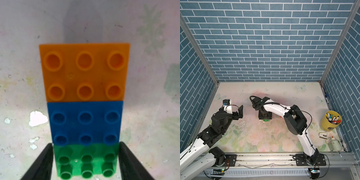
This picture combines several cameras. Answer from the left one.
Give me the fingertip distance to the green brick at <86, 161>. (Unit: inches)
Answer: 0.4 inches.
